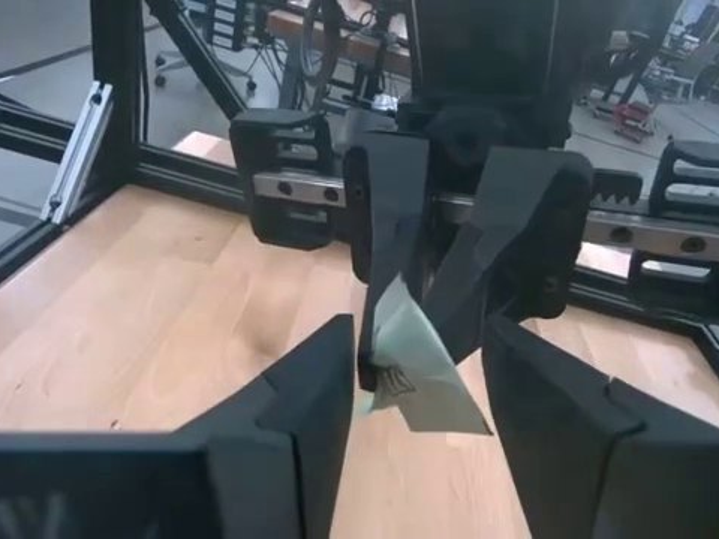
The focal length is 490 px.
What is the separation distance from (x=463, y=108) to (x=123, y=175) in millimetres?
488

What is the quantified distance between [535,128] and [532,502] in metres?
0.125

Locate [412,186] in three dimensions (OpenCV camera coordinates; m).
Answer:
(0.016, -0.025, 0.146)

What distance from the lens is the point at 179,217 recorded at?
528mm

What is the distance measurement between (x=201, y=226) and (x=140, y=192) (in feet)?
0.296

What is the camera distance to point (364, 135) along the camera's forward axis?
16.6 centimetres

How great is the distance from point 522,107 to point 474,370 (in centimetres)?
32.1

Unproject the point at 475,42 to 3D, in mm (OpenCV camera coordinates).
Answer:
(39, -76, 162)

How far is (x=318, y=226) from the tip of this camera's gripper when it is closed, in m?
0.102

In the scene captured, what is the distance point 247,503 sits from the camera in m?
0.048

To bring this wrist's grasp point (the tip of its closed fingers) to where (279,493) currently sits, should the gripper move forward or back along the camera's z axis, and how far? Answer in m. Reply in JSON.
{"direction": "back", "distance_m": 0.051}

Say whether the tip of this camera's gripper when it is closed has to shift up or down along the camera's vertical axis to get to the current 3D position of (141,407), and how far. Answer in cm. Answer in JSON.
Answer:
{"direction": "down", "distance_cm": 7.6}

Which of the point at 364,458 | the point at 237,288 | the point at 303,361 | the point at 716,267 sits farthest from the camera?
the point at 237,288

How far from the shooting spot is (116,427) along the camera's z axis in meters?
0.318

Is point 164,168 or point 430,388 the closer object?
point 430,388

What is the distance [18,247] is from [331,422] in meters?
0.449

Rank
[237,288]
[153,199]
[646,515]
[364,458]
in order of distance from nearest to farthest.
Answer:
1. [646,515]
2. [364,458]
3. [237,288]
4. [153,199]

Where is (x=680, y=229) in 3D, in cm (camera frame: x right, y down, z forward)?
(9.8, -1.2, 14.4)

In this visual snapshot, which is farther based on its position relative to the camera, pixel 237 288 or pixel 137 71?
pixel 137 71

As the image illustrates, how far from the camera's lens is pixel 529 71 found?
6.38 inches

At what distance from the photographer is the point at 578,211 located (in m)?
0.140

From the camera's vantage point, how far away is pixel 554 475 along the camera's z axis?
76 mm

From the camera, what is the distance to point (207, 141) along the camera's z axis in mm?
669

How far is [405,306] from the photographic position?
0.358ft

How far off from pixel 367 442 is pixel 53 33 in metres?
3.870

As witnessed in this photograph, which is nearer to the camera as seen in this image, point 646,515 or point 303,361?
point 646,515

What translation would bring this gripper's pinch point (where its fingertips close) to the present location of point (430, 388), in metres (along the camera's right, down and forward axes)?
(0.002, 0.007, -0.003)
